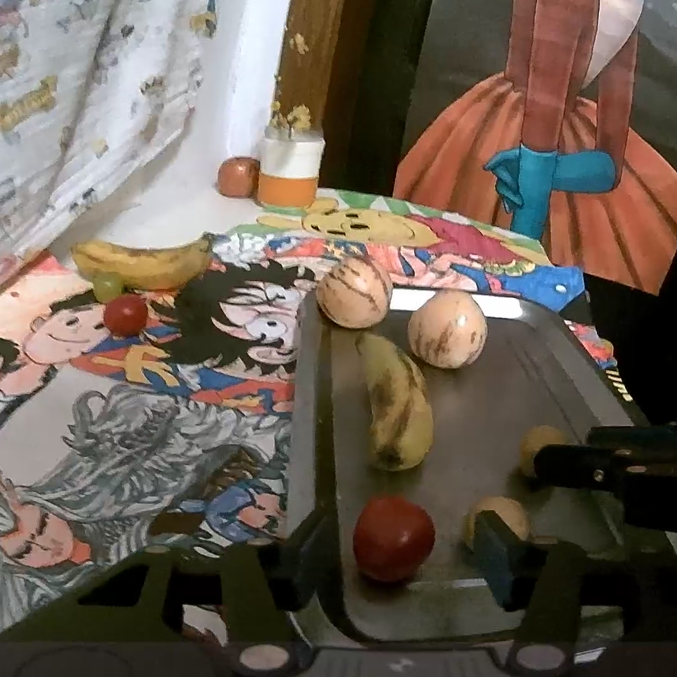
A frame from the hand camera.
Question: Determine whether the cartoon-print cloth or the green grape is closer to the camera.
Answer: cartoon-print cloth

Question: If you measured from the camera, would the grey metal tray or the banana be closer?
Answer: banana

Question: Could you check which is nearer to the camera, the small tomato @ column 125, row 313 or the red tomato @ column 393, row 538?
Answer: red tomato

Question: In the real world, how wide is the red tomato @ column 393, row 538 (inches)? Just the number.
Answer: 1.1

